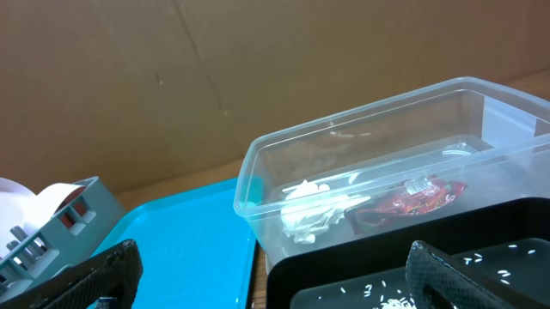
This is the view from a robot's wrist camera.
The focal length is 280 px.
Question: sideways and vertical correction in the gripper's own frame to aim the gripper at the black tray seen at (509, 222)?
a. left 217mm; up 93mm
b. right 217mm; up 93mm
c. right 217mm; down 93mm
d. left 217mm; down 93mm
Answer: c.

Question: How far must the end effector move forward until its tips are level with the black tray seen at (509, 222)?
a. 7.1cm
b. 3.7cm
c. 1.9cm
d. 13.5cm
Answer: d.

